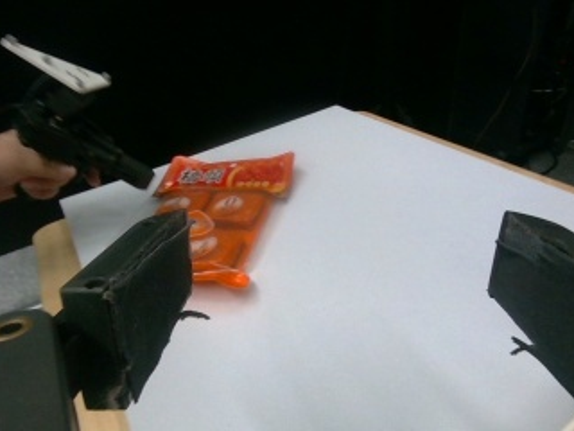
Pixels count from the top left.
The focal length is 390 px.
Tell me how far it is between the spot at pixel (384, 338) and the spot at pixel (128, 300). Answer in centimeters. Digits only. 27.6
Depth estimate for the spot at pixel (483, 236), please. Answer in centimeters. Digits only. 39.4
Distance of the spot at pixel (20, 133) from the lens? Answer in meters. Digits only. 0.392
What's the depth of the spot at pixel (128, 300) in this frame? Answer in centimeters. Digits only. 7.0
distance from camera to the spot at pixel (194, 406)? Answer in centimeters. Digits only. 28.4
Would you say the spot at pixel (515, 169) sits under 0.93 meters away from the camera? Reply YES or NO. YES
